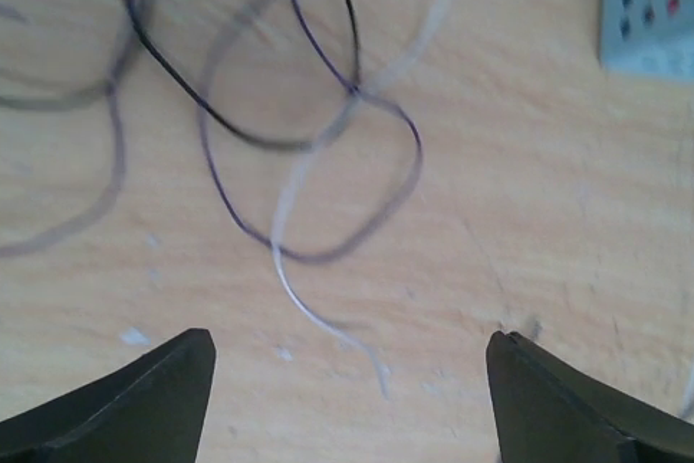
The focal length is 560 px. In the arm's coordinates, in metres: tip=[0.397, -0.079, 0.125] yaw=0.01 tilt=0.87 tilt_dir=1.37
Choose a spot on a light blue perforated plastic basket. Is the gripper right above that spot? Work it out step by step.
Light blue perforated plastic basket: pixel (670, 25)
Going straight down, the gripper lands at: (271, 312)
Offset right in the image ≈ 0.172 m
Offset up in the image ≈ 0.131 m
Image right, in the arm's axes = (cos(yaw), sin(yaw)) = (cos(0.01), sin(0.01)) = (1.000, 0.010)
Image up, in the arm's axes = (-sin(yaw), cos(yaw)) = (-0.010, 1.000)
Move = offset right × image right + offset up × image up = 0.172 × (1.000, 0.010) + 0.131 × (-0.010, 1.000) = (0.171, 0.133) m
New position = tip + move = (0.397, -0.079) + (0.171, 0.133) = (0.568, 0.054) m
Length of the move = √(0.171² + 0.133²) = 0.217 m
Lined up (within 0.02 m)? 0.217 ≥ 0.02, so no
